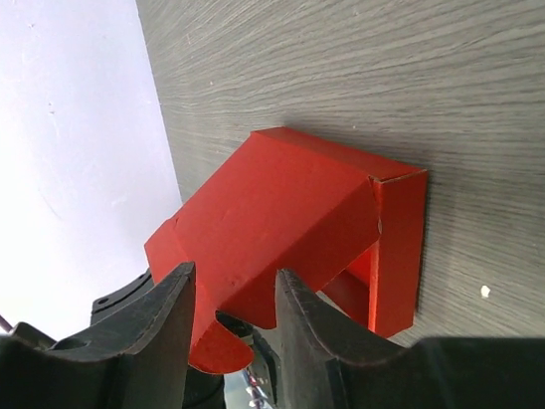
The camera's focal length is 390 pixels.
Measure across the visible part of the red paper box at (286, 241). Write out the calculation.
Physical span ~ 13.9 cm
Edges: (152, 273), (423, 210)
Apparent span = sqrt((423 - 152)**2 + (273 - 210)**2) = 278 px
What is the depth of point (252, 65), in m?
0.28
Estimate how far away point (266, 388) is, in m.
0.48
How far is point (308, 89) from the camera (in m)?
0.22
